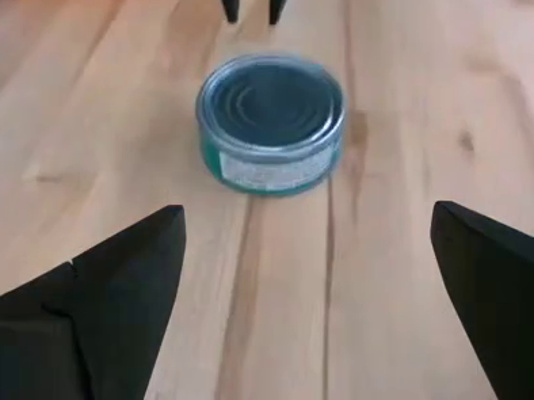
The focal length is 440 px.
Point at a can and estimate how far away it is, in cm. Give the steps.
Position in the image: (269, 126)
Edges: (199, 125), (343, 125)
Apparent span = 343 - 199 = 144 px
Real span ~ 7.7 cm
Depth = focal length * real span / apparent span = 440 * 7.7 / 144 = 23.5 cm
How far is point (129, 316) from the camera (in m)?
0.076
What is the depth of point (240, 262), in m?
0.218
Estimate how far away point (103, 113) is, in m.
0.285
